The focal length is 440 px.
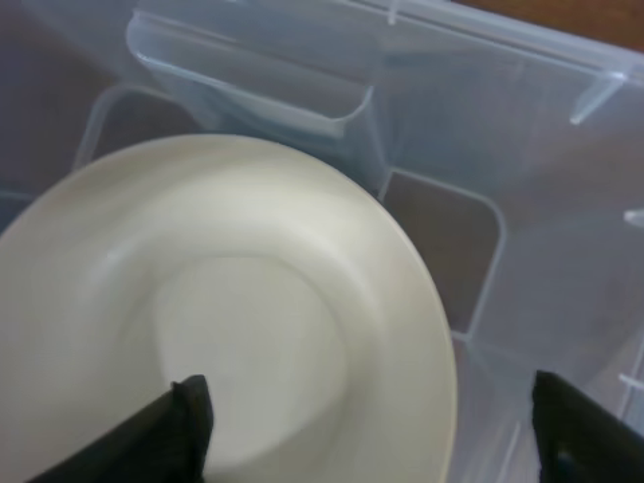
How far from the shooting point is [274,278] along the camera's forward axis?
0.218 meters

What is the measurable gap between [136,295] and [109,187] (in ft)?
0.190

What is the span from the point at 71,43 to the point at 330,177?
20.8 cm

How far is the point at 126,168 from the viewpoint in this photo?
19.5cm

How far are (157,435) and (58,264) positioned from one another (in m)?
0.162

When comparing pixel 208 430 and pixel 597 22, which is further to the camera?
pixel 597 22

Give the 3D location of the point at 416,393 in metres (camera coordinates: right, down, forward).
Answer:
(0.037, 0.059, 0.166)

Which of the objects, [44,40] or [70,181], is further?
[44,40]

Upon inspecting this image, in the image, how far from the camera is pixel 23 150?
0.279 m

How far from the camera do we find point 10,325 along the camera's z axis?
0.204 m

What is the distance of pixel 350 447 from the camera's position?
19.2 cm

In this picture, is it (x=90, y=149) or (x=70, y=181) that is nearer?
(x=70, y=181)

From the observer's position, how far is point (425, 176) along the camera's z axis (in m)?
0.235

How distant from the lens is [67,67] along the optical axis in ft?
0.907

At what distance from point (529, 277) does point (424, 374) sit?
100 millimetres

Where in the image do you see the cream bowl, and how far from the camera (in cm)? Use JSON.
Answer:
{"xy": [205, 322], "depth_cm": 22.3}

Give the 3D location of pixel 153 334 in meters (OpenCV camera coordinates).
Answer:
(-0.084, 0.047, 0.226)

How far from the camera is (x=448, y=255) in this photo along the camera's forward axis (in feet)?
0.763
